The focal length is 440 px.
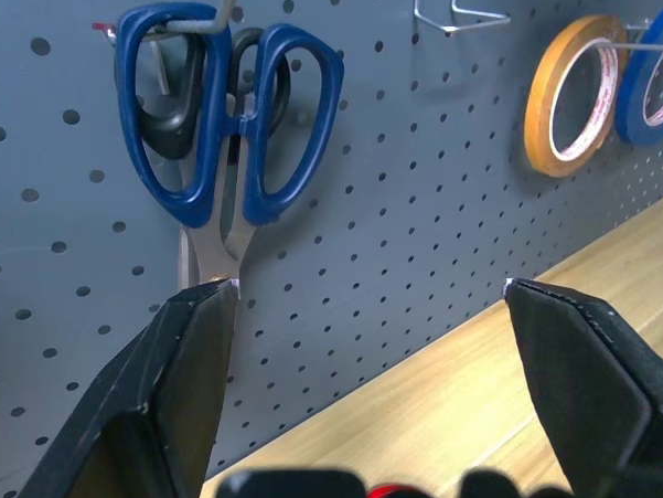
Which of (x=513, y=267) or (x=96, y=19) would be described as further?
(x=513, y=267)

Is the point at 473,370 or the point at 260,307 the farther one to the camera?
the point at 473,370

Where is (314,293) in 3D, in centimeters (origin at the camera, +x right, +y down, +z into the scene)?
(-1.1, 2.8, 27.8)

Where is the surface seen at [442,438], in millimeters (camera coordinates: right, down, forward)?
(78, 134, 302)

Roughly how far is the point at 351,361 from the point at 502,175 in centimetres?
18.3

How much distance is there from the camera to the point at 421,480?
28.0 centimetres

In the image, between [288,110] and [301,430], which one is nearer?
[288,110]

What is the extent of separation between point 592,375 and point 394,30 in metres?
0.202

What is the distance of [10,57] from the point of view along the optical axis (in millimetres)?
151

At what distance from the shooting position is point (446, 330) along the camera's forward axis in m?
0.385

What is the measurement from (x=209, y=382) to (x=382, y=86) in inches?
7.69

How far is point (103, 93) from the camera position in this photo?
0.168 m

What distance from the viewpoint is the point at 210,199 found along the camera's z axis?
171mm

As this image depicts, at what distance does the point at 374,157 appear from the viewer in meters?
0.253

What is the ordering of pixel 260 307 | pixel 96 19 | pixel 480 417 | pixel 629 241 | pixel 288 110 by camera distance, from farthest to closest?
1. pixel 629 241
2. pixel 480 417
3. pixel 260 307
4. pixel 288 110
5. pixel 96 19

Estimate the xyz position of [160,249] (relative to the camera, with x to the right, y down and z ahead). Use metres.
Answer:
(-0.082, 0.000, 0.209)

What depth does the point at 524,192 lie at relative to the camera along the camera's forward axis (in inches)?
14.02

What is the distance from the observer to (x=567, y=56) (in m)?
0.270

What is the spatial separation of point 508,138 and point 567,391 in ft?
0.885

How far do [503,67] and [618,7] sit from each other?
12.4 centimetres

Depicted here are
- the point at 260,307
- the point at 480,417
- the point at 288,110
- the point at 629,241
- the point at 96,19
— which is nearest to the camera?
the point at 96,19

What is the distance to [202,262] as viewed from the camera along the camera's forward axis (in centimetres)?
19.0

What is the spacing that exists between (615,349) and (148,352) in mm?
75
